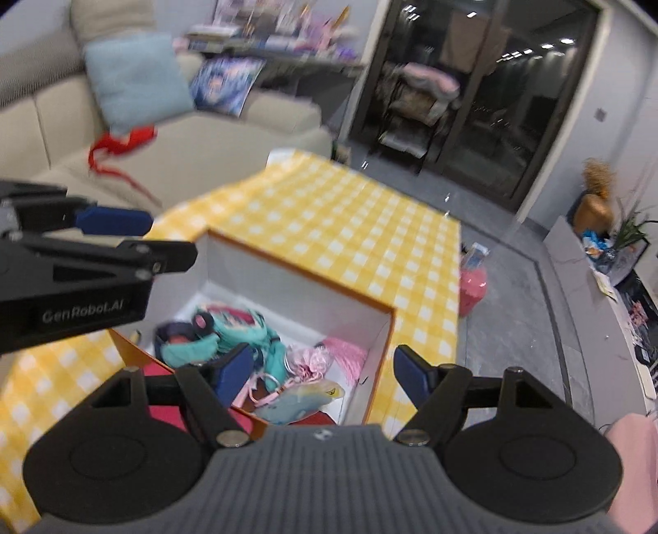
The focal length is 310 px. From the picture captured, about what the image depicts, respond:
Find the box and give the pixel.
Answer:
(296,284)

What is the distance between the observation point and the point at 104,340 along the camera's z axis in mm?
362

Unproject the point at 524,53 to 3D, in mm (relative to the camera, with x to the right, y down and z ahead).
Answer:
(1591, -1791, 1568)

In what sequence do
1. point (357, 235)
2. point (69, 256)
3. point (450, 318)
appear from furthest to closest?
point (357, 235), point (450, 318), point (69, 256)

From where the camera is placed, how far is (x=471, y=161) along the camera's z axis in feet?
7.712

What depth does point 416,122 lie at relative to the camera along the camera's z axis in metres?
2.116

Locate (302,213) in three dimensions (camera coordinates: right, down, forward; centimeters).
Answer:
(-5.5, -14.7, 70.4)

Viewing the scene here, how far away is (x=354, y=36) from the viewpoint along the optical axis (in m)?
1.880

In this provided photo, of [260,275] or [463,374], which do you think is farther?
[260,275]

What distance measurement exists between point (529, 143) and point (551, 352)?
1.833m

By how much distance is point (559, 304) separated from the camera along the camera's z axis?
1476 millimetres

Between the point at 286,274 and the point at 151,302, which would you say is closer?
the point at 151,302

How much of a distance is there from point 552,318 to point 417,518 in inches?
72.01

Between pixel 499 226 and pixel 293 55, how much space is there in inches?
70.96

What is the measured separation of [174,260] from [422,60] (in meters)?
2.641

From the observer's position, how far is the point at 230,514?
0.035 meters

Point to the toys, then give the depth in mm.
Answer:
(230, 333), 356 mm

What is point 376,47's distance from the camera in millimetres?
1940

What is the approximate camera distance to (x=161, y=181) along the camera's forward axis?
0.683 metres
